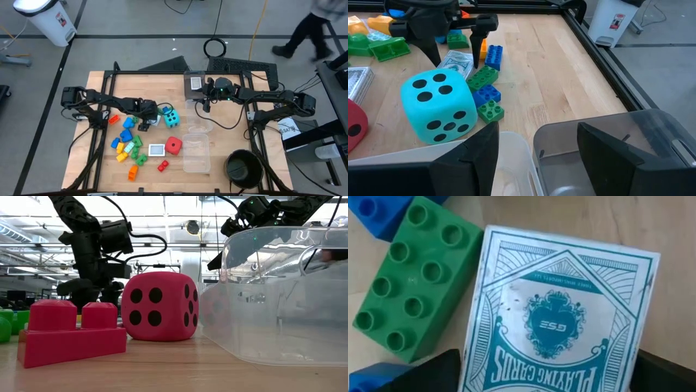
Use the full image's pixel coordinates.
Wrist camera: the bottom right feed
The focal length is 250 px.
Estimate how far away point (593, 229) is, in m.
0.11
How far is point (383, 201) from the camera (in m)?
0.10
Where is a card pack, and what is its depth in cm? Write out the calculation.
Location: (554, 337)
Edges: (468, 332), (633, 361)
Apparent span = sqrt((633 - 468)^2 + (361 - 332)^2) = 168 px
True span ≈ 6.2 cm
Distance = focal length * true span / apparent span = 250 * 6.2 / 168 = 9.2 cm
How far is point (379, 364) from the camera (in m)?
0.12
